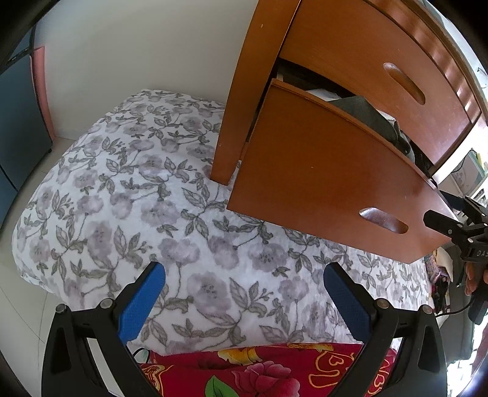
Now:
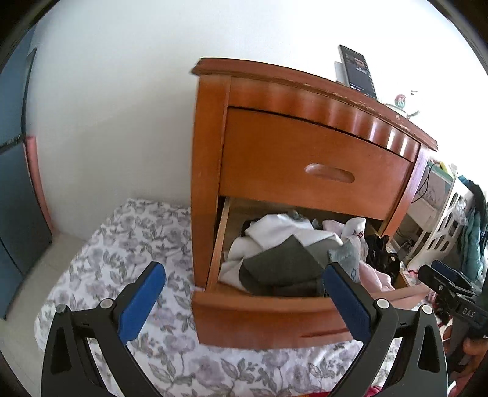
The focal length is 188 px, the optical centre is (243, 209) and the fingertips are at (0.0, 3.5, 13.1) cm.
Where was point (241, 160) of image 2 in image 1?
[318, 26]
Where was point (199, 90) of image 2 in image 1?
out of view
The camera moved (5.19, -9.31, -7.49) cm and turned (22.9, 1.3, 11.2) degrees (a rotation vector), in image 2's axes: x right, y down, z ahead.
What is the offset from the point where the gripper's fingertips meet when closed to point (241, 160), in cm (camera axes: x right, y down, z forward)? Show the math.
Match in image 1: (318, 26)
Lens distortion: too large to triangulate
Depth ~ 28.9 cm
Right of the camera ~ -0.3 cm
Down from the camera ~ -7.7 cm
From the fingertips = (right, down, depth) - fingertips = (-0.3, -7.7, 28.9) - (0.0, 3.5, 13.1) = (-0.3, -11.2, 15.8) cm
Would closing now pinch that exact spot? no
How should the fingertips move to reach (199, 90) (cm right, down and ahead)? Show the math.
Match in image 1: out of view, so can't triangulate
Depth ~ 22.2 cm
Right of the camera ~ -6.2 cm
Down from the camera ~ -16.9 cm
From the fingertips = (right, down, depth) - fingertips = (-6.2, -16.9, 22.2) - (0.0, 3.5, 13.1) = (-6.2, -20.4, 9.1) cm
Would closing now pinch that exact spot? no
